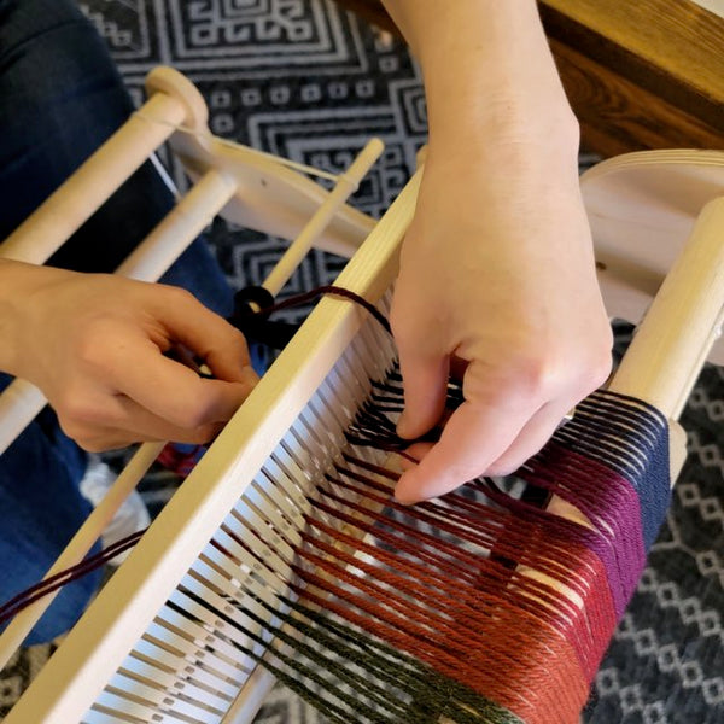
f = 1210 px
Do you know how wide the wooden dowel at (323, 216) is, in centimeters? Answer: 1.0 centimeters.
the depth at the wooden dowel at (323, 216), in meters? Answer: 0.684 meters.
